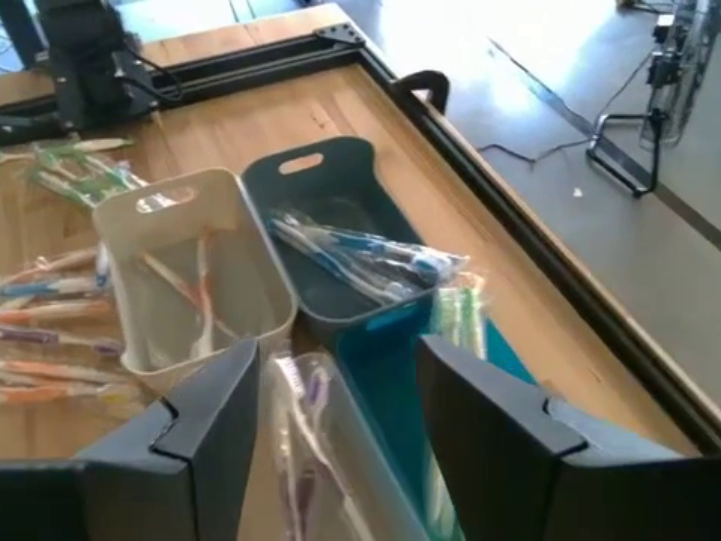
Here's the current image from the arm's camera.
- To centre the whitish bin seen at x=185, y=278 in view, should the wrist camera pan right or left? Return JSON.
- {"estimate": "left"}
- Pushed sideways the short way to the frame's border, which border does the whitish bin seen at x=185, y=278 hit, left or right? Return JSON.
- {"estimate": "left"}
